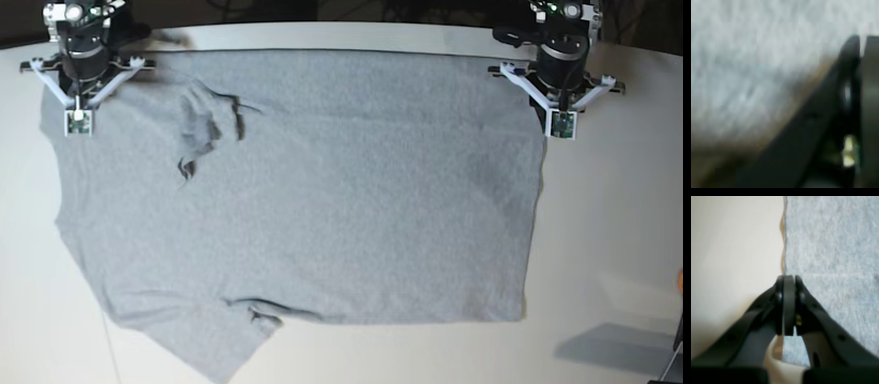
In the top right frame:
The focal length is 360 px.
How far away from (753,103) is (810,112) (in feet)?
0.18

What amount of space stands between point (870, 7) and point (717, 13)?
0.06 m

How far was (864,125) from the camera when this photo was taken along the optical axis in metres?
0.09

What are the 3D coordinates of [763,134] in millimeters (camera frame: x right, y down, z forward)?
(-7, 15, 138)

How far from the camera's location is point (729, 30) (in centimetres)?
13.6

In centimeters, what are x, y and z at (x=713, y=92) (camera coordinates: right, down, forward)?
(-2.4, -0.1, 13.8)

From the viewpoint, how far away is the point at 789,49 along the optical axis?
0.445 feet

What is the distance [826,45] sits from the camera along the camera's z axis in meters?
0.14

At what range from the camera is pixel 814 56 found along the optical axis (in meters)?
0.14

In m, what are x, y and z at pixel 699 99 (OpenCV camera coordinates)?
(-0.028, 0.002, 0.138)

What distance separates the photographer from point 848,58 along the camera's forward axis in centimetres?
10.1

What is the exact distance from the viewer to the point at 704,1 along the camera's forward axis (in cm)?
13.6

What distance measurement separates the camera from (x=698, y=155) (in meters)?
0.14

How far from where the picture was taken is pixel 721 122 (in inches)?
5.44
